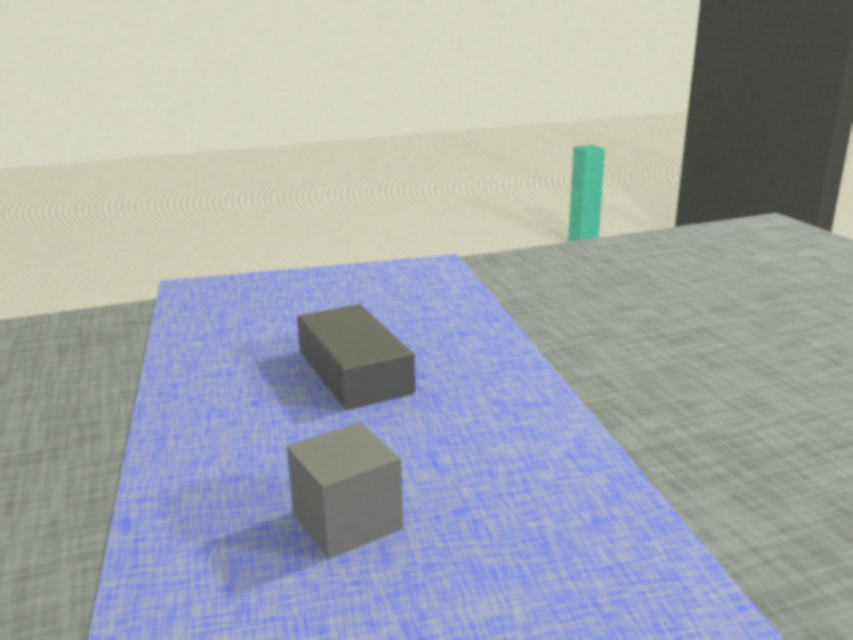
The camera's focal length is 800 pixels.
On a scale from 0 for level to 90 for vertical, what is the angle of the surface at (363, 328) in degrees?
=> 0
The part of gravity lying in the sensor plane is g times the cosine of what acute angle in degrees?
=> 23
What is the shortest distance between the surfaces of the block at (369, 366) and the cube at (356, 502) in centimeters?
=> 6.6
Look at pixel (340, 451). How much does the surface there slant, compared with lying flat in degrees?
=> 0
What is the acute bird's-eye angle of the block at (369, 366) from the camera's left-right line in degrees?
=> 64
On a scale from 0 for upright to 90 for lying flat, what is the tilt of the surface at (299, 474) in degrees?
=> 0
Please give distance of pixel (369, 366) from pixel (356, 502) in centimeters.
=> 10.8
